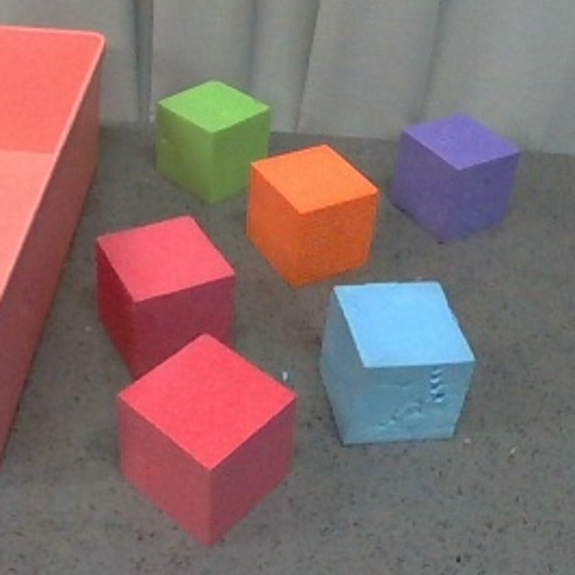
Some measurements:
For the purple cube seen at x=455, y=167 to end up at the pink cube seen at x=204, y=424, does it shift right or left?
Left
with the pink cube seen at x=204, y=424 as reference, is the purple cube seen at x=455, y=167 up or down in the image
Up
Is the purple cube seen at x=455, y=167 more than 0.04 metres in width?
Yes
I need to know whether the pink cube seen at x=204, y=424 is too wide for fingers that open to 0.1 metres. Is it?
No
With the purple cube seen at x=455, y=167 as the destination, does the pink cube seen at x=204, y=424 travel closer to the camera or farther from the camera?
Farther
